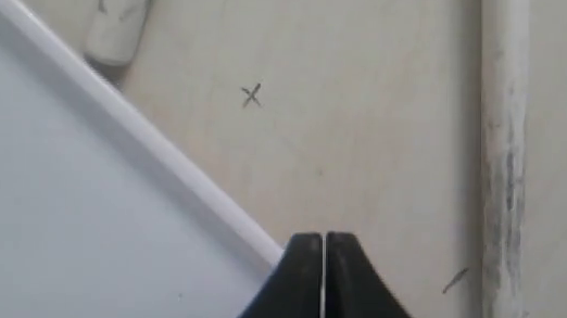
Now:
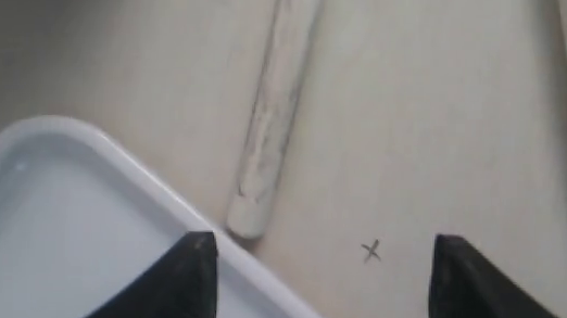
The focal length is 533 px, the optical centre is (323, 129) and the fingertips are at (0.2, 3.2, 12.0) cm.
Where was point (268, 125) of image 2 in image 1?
out of view
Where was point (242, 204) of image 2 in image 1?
[103, 22]
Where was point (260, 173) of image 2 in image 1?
out of view
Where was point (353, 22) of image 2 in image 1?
out of view
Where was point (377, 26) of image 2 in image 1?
out of view
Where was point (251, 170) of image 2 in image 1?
out of view
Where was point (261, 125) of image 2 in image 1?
out of view
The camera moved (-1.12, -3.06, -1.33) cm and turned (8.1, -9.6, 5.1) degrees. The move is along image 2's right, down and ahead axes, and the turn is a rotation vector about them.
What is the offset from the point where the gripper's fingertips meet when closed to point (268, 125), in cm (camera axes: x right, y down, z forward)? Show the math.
In image 1: out of view, so can't triangulate
Estimated depth ≈ 18.5 cm
Right of the camera = (x - centre x) × depth / focal length = (268 - 323) × 18.5 / 533 = -1.9 cm
Down from the camera = (y - centre y) × depth / focal length = (125 - 129) × 18.5 / 533 = -0.1 cm
Offset = (right, down, depth) - fingertips = (-1.9, -0.1, 18.5) - (0.2, 3.2, 12.0) = (-2.1, -3.3, 6.5) cm
Between the fingers? no
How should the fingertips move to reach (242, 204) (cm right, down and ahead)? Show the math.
In image 1: (103, 22)
Lens distortion: small
Without the rotation = (103, 22) rotated by (-8.1, 9.6, -5.1) degrees = (199, 117)
Disparity in y = 117 - 204 = -87 px
Pixels from centre = 117 - 129 = -12 px
Depth = (focal length × move down - pixels from centre × move ahead) / disparity = (533 × (-3.06) - (-12) × (-1.33)) / (-87) = (-1630.98 - 15.96) / (-87) = -1646.94 / (-87) = 18.9 cm
Right of the camera = (x - centre x) × depth / focal length = (242 - 323) × 18.9 / 533 = -2.9 cm
Down from the camera = (y - centre y) × depth / focal length = (204 - 129) × 18.9 / 533 = 2.7 cm
Offset = (right, down, depth) - fingertips = (-2.9, 2.7, 18.9) - (0.2, 3.2, 12.0) = (-3.1, -0.5, 6.9) cm
Between the fingers? no
